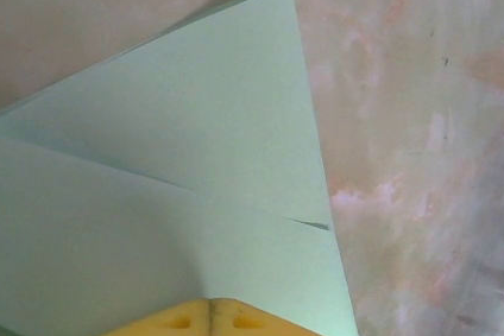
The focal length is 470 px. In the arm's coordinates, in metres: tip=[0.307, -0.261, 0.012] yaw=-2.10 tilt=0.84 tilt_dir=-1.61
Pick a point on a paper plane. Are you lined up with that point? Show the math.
Paper plane: pixel (182, 160)
Spot straight below the gripper: (209, 293)
Gap right in the picture: about -0.008 m
Gap up in the picture: about 0.028 m
Picture right, in the arm's axes = (cos(yaw), sin(yaw)) = (cos(-2.10), sin(-2.10)) = (-0.505, -0.863)
Picture up, in the arm's axes = (-sin(yaw), cos(yaw)) = (0.863, -0.505)
Move = gap right * picture right + gap up * picture up = -0.008 * (-0.505, -0.863) + 0.028 * (0.863, -0.505) = (0.028, -0.007) m
Target = tip + move = (0.307, -0.261) + (0.028, -0.007) = (0.335, -0.268) m
Length of the move = sqrt(0.028^2 + (-0.007)^2) = 0.029 m
Lined up (within 0.02 m)? 0.029 >= 0.02, so no
